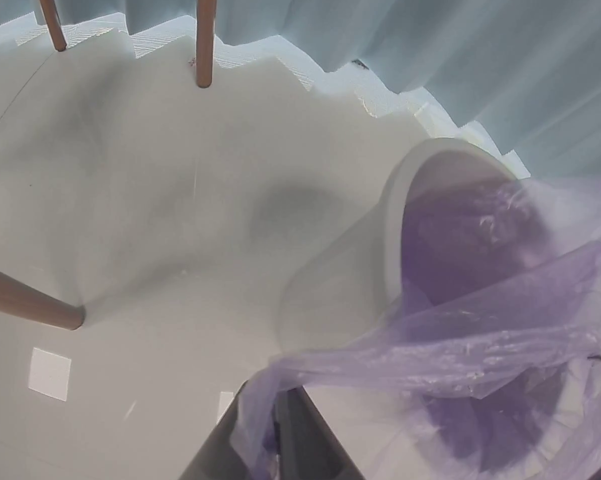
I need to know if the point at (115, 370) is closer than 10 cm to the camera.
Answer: no
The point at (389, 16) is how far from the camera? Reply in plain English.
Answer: Its depth is about 42.1 cm.
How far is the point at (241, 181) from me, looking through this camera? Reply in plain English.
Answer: That's 36.4 cm.
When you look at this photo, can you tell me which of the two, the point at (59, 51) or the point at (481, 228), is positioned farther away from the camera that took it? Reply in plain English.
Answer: The point at (59, 51), by depth.
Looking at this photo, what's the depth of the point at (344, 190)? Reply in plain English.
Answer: About 42.4 cm.
